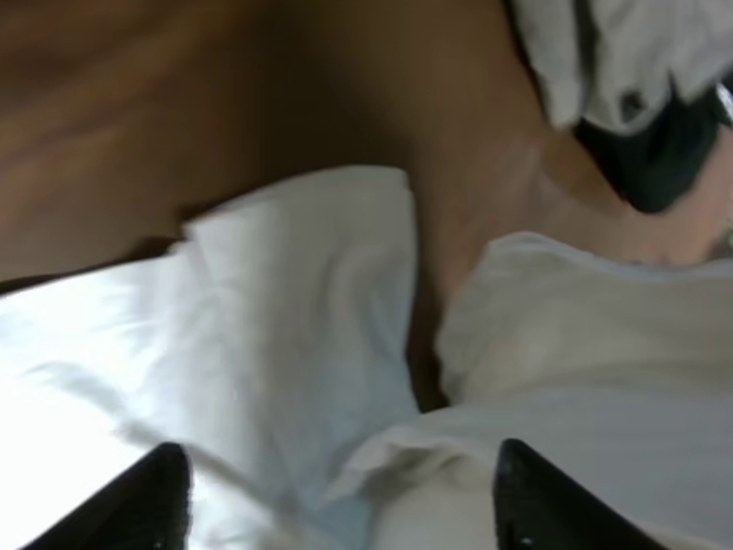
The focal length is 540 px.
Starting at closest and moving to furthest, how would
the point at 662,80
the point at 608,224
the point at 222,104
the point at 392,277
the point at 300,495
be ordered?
the point at 222,104
the point at 300,495
the point at 392,277
the point at 662,80
the point at 608,224

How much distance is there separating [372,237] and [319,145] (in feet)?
0.182

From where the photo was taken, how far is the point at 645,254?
48.8cm

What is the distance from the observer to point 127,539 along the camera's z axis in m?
0.068

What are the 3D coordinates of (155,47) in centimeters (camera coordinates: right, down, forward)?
(-8.0, -8.6, 19.9)

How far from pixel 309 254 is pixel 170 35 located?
0.109m

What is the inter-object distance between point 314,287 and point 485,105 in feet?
0.518

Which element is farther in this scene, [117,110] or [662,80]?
[662,80]

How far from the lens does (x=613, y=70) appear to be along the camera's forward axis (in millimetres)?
334

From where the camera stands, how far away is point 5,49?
168 mm

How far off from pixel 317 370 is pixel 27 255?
5.46 inches

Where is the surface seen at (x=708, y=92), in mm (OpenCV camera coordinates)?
(246, -132, 404)

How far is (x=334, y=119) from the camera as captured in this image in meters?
0.257

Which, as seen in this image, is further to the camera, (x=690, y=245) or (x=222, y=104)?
(x=690, y=245)

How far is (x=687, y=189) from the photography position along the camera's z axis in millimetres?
442

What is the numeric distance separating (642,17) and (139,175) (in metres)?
0.301

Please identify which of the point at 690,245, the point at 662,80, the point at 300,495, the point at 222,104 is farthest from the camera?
the point at 690,245

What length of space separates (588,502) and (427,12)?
0.273 m

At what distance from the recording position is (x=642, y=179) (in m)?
0.397

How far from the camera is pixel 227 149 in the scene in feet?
0.732

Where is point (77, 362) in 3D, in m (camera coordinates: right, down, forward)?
(-0.106, 0.032, 0.191)

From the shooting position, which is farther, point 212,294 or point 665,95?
point 665,95

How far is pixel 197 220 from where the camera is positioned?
218 mm
